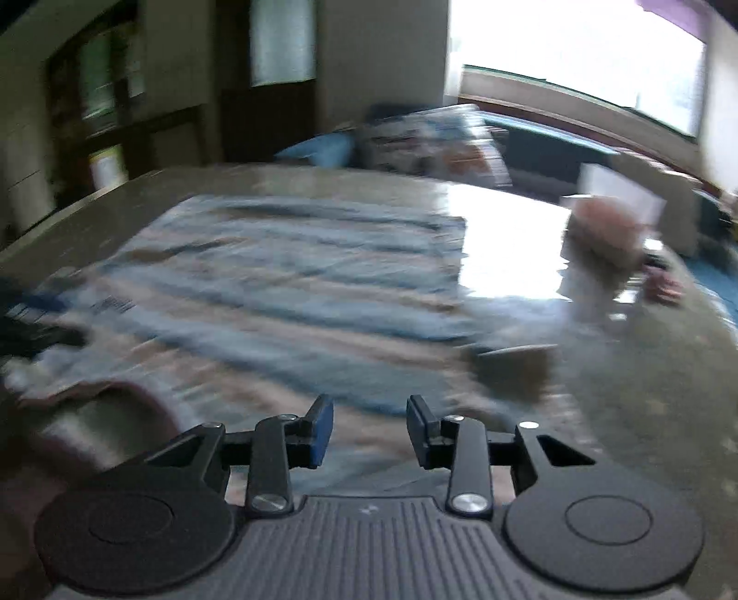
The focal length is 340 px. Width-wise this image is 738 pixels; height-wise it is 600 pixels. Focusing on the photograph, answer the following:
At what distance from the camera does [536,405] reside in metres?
0.198

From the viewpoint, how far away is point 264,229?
385mm

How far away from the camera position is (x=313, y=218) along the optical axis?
40.9 cm

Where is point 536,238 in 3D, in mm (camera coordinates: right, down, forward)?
(209, -102, 395)

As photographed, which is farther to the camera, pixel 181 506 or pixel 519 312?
pixel 519 312

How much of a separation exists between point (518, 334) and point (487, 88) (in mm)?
2467

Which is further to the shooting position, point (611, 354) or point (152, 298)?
point (152, 298)

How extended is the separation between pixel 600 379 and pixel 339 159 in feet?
4.788

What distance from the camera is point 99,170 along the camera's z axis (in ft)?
9.901

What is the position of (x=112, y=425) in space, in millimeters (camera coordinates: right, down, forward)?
(-167, 68, 168)

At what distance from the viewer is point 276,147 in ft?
7.442

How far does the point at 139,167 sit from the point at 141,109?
0.578 meters

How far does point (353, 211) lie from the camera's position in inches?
16.76

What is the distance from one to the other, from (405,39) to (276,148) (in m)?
1.249

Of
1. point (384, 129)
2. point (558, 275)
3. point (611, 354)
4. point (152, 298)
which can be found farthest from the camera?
point (384, 129)

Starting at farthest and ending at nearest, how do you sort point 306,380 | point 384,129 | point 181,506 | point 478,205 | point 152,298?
point 384,129 → point 478,205 → point 152,298 → point 306,380 → point 181,506

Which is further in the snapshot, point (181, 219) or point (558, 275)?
point (181, 219)

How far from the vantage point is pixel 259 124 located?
2218 mm

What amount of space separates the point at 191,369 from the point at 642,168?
202.5 centimetres

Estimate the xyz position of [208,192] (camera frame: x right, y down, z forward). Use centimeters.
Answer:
(-27.7, -21.5, 51.1)

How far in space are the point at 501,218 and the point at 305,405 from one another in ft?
1.240

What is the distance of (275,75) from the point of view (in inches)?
83.15

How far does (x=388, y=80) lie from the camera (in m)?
1.661
